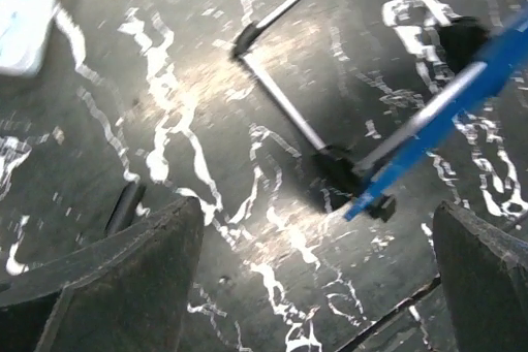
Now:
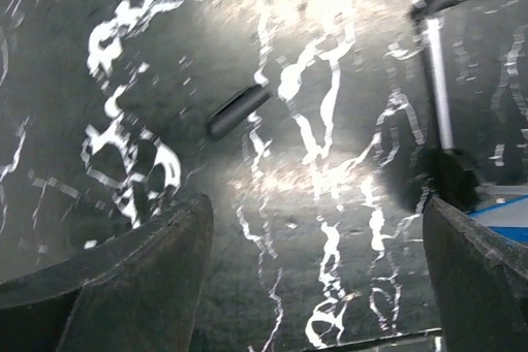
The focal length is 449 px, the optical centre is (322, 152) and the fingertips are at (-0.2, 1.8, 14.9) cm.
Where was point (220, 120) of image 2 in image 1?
[112, 226]
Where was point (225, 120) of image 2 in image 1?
[116, 223]
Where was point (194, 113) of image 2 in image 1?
[89, 233]
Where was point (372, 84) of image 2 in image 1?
[229, 130]
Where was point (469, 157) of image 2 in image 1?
[338, 147]
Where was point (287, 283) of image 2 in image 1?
[249, 331]
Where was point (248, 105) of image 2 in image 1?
[129, 202]
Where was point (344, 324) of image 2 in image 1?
[319, 339]
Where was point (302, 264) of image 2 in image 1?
[253, 308]
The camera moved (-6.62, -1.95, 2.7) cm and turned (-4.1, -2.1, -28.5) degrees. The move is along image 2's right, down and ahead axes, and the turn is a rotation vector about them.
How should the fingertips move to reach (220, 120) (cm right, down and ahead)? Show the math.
Match in image 1: (112, 226)
Lens distortion: small
With the camera's turn undone = (112, 226) rotated by (4.1, 2.1, 28.5) degrees = (129, 91)
Parallax in x = 129 - 220 = -91 px
Pixels from centre = 129 - 322 = -193 px
Depth = (focal length * move right - pixels from centre * move ahead) / parallax = (449 * (-6.62) - (-193) * 2.7) / (-91) = (-2972.38 - (-521.1)) / (-91) = -2451.28 / (-91) = 26.9 cm
Right of the camera = (x - centre x) * depth / focal length = (220 - 322) * 26.9 / 449 = -6.1 cm
Down from the camera = (y - centre y) * depth / focal length = (120 - 152) * 26.9 / 449 = -1.9 cm
Offset = (right, down, depth) - fingertips = (-6.1, -1.9, 26.9) - (-0.2, 1.8, 14.9) = (-5.9, -3.7, 12.0) cm
Would closing now pinch that exact spot? no
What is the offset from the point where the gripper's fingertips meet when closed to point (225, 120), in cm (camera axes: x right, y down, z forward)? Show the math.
Match in image 1: (116, 223)
Lens distortion: small
With the camera's turn undone = (116, 223) rotated by (4.1, 2.1, 28.5) degrees = (134, 90)
Parallax in x = 134 - 225 = -91 px
Pixels from centre = 134 - 322 = -188 px
Depth = (focal length * move right - pixels from centre * move ahead) / parallax = (449 * (-6.62) - (-188) * 2.7) / (-91) = (-2972.38 - (-507.6)) / (-91) = -2464.78 / (-91) = 27.1 cm
Right of the camera = (x - centre x) * depth / focal length = (225 - 322) * 27.1 / 449 = -5.9 cm
Down from the camera = (y - centre y) * depth / focal length = (120 - 152) * 27.1 / 449 = -1.9 cm
Offset = (right, down, depth) - fingertips = (-5.9, -1.9, 27.1) - (-0.2, 1.8, 14.9) = (-5.7, -3.7, 12.2) cm
Would closing now pinch that exact spot? no
